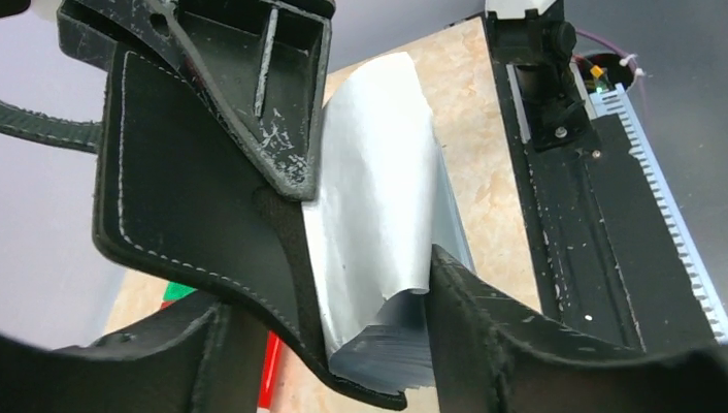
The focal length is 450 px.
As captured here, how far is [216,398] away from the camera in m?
0.084

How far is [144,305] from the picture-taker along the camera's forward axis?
0.749m

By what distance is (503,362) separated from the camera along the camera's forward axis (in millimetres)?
73

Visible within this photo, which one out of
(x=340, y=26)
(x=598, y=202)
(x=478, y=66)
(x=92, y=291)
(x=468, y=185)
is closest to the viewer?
(x=598, y=202)

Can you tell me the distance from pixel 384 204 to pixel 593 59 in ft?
1.965

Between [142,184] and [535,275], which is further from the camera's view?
[535,275]

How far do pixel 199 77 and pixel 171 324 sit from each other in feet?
0.314

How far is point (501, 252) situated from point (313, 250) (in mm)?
412

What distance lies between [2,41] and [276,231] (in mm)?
858

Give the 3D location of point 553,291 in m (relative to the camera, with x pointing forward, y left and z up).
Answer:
(0.466, -0.195, -0.088)

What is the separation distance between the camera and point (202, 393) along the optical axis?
0.077m

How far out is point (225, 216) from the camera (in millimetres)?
122

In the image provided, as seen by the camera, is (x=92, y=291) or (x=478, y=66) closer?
(x=478, y=66)

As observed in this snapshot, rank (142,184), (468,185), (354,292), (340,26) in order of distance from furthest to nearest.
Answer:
(340,26), (468,185), (354,292), (142,184)

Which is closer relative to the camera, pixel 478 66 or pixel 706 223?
pixel 706 223

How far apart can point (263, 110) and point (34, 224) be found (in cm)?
74.2

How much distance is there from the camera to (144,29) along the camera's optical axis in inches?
5.92

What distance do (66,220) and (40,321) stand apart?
17.3 cm

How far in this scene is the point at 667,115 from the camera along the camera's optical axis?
20.31 inches

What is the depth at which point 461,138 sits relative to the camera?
639 mm

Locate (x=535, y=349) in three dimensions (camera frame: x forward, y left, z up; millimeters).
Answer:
(68, -26, -21)

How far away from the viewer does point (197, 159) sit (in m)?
0.127

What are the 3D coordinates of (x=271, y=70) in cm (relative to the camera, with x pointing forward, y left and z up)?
(17.1, 3.6, 5.3)
